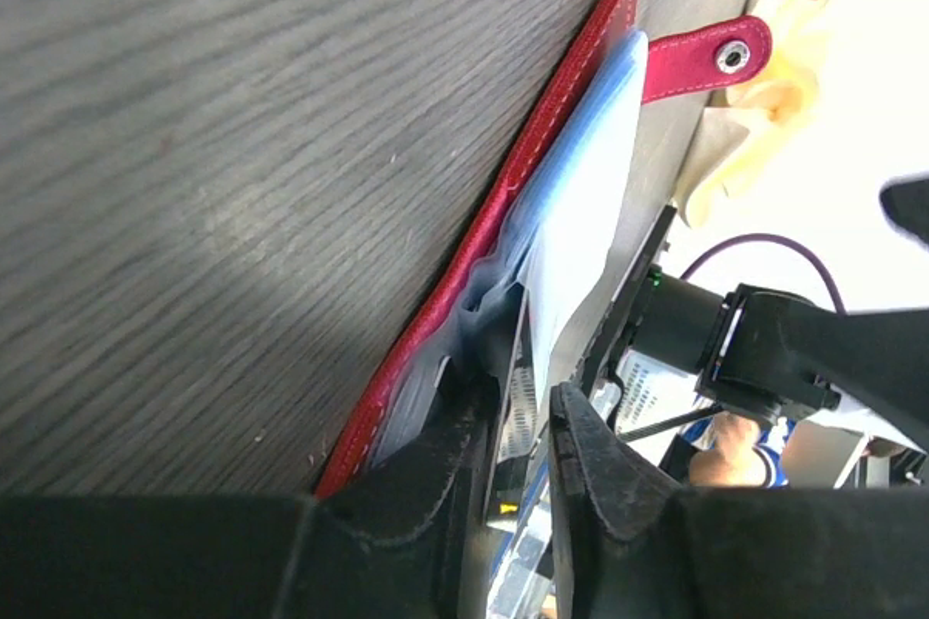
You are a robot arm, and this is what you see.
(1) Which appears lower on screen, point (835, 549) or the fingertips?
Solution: point (835, 549)
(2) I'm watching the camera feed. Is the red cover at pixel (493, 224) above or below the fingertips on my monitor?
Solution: above
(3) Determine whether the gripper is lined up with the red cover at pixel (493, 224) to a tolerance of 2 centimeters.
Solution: no
